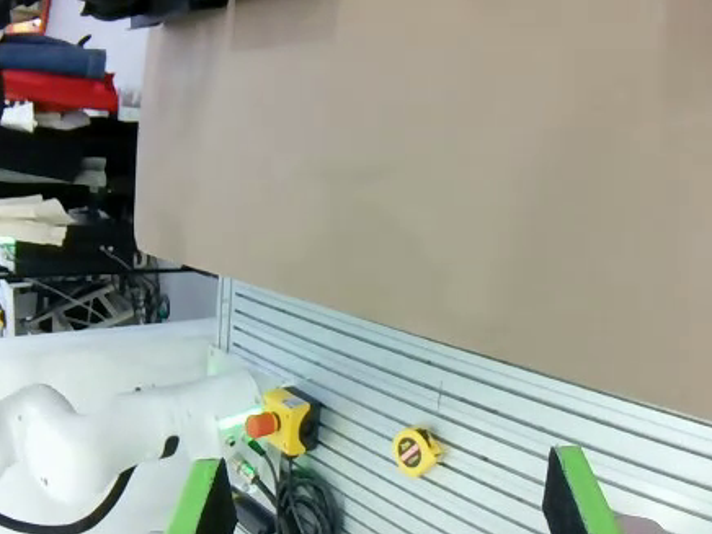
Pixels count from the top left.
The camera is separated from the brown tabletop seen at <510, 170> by 46.3 cm.
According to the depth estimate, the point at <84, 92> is 163.9 cm from the camera.
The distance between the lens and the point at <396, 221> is 55.5 cm.
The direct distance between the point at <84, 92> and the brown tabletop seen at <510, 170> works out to 158.5 cm.
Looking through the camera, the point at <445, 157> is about 51.0 cm away.
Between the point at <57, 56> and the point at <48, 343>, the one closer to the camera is the point at <57, 56>.
